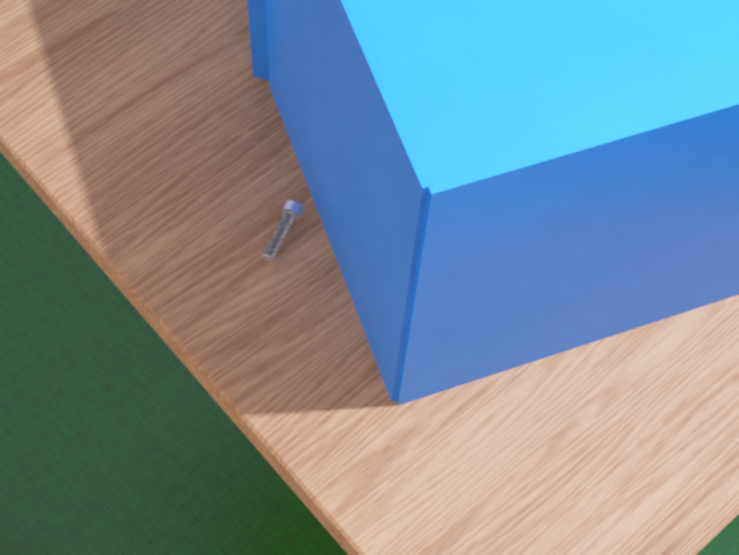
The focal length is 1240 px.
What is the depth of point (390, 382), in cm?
69.3
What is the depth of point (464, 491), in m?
0.685
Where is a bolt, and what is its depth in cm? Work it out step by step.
Position in the image: (283, 228)
Endpoints: (267, 261), (296, 201)
Size in the image = √((296 - 267)² + (261 - 201)²) = 67 px
Real size ≈ 4.2 cm
Distance = focal length × real size / size in the image = 1240 × 4.2 / 67 = 77.7 cm
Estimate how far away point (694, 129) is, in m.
0.528
